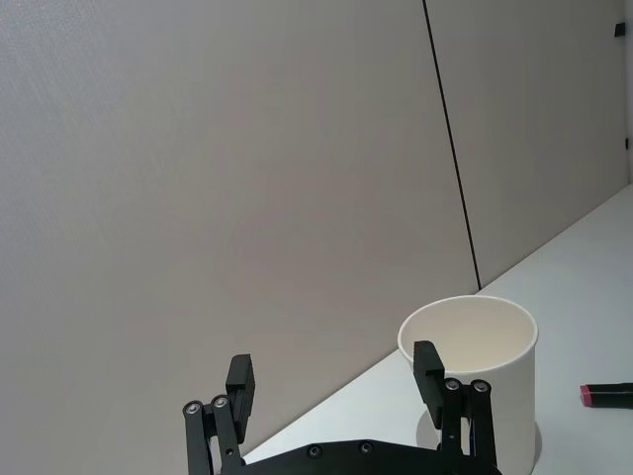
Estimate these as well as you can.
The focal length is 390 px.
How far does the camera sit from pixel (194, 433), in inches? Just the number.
5.6
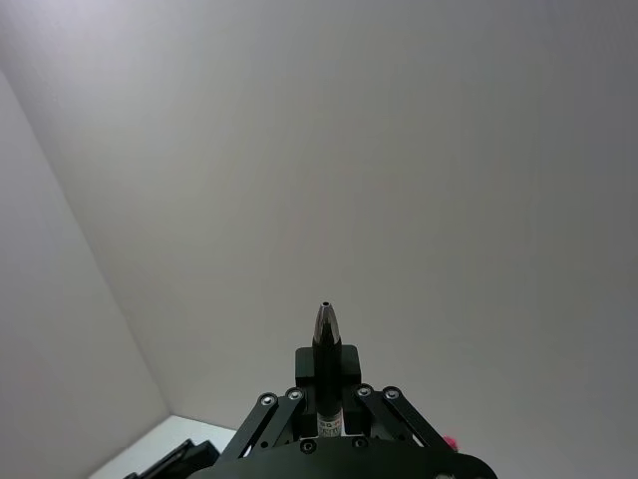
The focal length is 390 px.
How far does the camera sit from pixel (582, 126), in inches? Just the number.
9.6
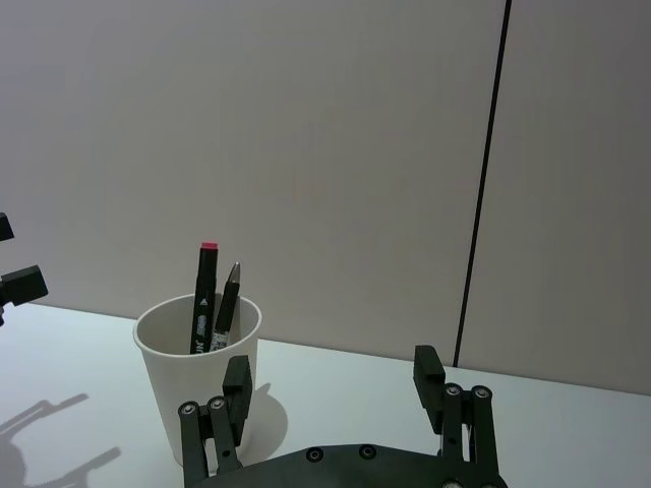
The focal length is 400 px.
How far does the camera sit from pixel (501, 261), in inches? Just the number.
15.0
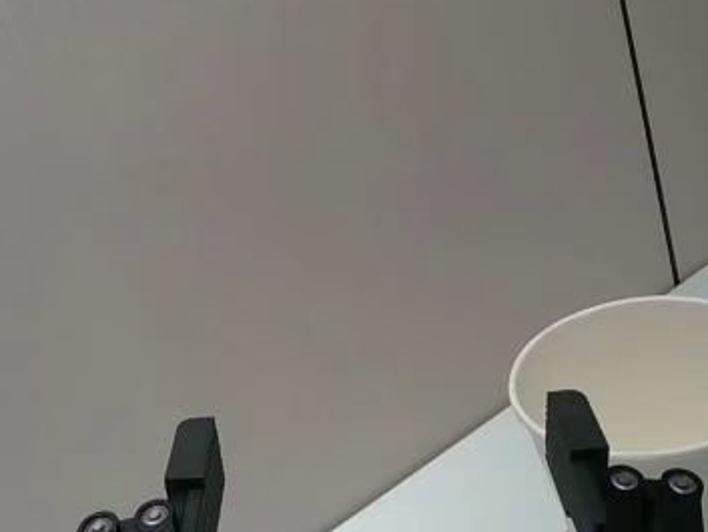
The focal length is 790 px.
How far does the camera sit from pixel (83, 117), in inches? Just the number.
12.1
